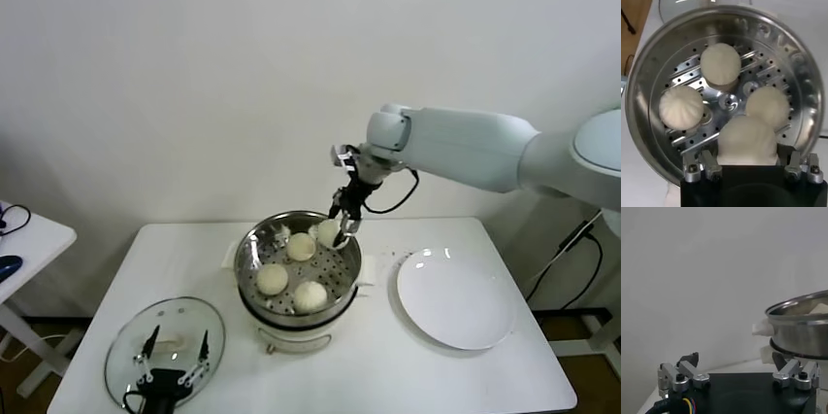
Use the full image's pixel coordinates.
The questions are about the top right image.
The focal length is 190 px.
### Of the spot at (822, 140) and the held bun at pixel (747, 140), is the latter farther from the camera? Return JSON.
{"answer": false}

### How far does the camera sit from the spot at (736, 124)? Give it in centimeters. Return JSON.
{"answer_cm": 23.6}

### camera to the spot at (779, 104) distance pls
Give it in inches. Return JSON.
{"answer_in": 11.6}

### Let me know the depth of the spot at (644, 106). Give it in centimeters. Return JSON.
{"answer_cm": 32.0}

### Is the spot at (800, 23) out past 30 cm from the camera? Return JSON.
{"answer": true}

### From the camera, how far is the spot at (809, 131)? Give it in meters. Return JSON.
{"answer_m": 0.277}

